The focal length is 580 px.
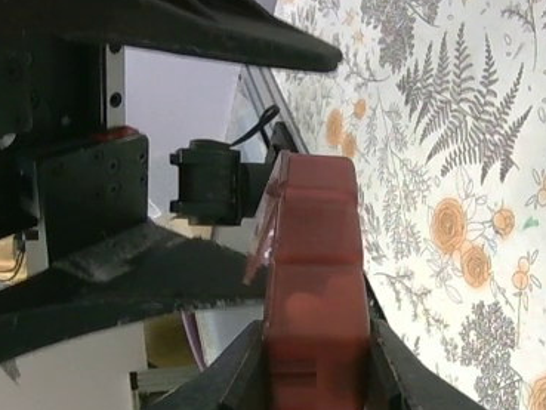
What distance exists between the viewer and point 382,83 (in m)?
0.504

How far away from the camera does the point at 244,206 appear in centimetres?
58.3

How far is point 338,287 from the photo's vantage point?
0.429 feet

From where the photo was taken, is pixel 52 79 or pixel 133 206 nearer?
pixel 52 79

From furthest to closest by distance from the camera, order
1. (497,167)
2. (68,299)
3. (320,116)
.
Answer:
(320,116) > (497,167) > (68,299)

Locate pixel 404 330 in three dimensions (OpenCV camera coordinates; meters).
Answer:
(0.106, 0.101, 0.454)

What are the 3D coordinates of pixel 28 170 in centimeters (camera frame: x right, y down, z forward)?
(-8.2, -1.1, 20.5)

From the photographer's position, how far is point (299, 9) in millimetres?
694

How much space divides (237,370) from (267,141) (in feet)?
2.208

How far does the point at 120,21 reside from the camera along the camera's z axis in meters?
0.159

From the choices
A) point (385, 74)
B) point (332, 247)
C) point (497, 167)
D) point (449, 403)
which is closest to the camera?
point (449, 403)

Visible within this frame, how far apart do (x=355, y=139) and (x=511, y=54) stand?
0.206 meters

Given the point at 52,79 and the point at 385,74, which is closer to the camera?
the point at 52,79

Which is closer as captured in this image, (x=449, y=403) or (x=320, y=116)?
(x=449, y=403)

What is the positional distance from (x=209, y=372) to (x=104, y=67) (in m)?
0.150

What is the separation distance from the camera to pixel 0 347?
18.9cm

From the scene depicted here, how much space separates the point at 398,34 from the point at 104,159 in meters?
0.330

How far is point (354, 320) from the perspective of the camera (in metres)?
0.122

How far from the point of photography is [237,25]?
0.170 meters

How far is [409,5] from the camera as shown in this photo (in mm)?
468

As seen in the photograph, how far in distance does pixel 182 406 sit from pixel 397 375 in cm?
3.7

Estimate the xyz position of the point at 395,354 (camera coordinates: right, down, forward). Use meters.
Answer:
(0.024, 0.029, 0.109)

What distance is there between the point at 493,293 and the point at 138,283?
0.803 feet
